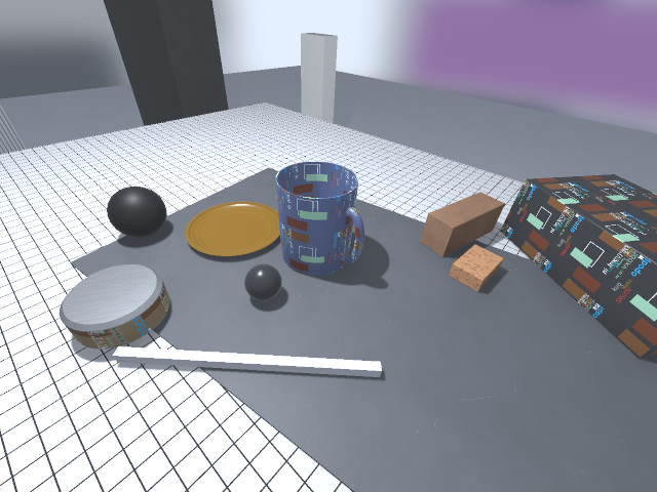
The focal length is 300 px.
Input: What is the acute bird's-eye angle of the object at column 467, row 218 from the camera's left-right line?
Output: Approximately 35 deg.
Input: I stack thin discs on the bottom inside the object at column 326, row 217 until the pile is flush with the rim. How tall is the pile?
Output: Approximately 10.2 cm.
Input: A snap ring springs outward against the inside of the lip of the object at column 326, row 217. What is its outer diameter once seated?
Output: Approximately 8.9 cm.
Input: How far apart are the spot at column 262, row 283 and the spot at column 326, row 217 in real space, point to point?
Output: Approximately 9.4 cm.
